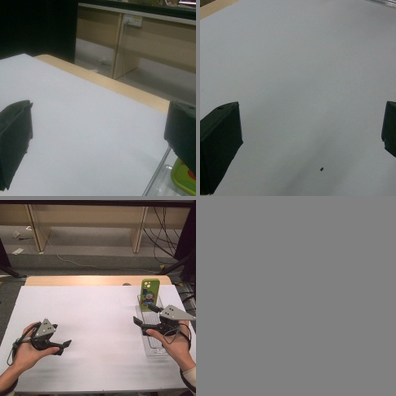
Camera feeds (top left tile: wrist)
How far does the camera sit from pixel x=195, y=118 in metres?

Approximately 0.082 m

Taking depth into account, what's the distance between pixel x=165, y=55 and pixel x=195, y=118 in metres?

Approximately 1.653 m

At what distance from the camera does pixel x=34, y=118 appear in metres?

Approximately 0.347 m

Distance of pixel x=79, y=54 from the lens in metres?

Approximately 2.611 m

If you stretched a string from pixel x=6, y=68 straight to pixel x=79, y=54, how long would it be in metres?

Approximately 2.161 m

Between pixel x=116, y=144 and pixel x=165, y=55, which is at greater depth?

Pixel x=165, y=55

